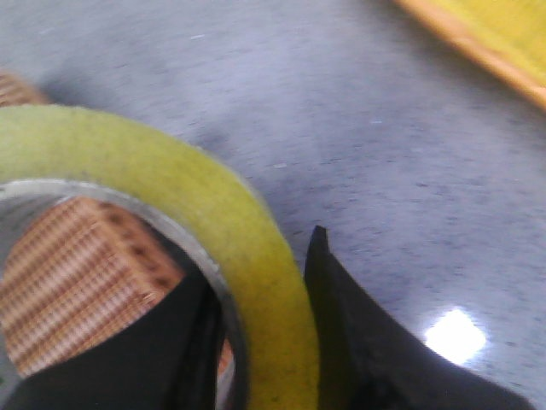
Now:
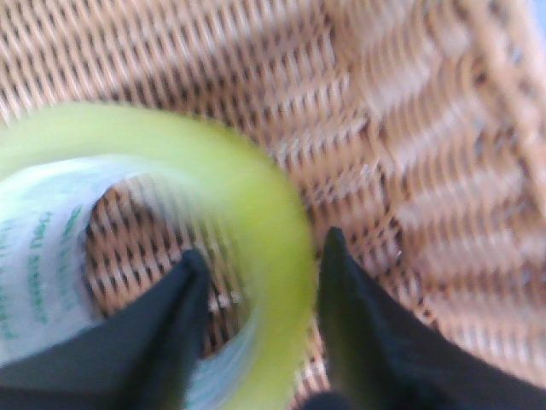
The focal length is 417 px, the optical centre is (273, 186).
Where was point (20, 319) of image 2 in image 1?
out of view
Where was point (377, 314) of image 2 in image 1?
on the gripper
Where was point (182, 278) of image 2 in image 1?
on the gripper
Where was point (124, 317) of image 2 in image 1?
on the gripper
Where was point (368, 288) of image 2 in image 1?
on the gripper
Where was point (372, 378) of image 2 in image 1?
on the gripper
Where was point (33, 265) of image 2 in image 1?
out of view
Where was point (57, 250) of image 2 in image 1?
out of view
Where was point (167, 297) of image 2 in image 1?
on the gripper
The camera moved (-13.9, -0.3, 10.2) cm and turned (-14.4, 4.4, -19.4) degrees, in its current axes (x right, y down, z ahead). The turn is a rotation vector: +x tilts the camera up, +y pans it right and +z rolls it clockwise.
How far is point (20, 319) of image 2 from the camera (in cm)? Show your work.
Same point in image 1: out of view, so can't triangulate
Depth by eye ≈ 14.5 cm
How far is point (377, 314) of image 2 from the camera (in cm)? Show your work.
Same point in image 1: it moves with the camera, so can't triangulate
Depth by eye ≈ 8.4 cm
